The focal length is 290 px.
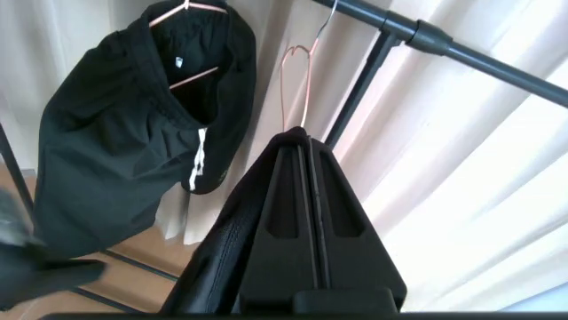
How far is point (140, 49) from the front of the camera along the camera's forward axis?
36.3cm

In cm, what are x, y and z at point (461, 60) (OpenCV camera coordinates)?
(25.4, -14.0, 40.0)

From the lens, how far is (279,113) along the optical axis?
2.533ft

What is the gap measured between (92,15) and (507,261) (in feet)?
4.794

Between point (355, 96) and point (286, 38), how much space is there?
298mm

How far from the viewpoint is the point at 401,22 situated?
379mm

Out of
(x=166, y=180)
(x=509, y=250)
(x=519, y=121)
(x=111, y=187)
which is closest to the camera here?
(x=111, y=187)

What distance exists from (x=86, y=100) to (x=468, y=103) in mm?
750

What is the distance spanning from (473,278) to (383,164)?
25.81 inches

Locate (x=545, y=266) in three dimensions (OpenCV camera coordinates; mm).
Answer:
(884, 352, 954)

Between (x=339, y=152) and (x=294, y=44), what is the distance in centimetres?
36.9

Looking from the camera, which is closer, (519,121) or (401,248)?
(519,121)

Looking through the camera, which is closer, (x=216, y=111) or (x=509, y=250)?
(x=216, y=111)

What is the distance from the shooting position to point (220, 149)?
0.670 metres

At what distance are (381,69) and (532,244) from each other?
763mm

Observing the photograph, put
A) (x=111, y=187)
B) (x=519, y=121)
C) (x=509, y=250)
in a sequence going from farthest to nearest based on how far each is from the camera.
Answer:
(x=509, y=250) → (x=519, y=121) → (x=111, y=187)

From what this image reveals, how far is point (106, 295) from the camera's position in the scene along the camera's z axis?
3.432 ft

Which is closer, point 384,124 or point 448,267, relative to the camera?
point 384,124

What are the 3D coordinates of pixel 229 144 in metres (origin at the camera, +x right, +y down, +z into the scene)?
(-0.125, -0.039, 0.697)

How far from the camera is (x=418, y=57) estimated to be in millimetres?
648

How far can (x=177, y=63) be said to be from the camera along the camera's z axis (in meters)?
0.483

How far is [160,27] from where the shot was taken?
0.399m

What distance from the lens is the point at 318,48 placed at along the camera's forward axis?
652 millimetres
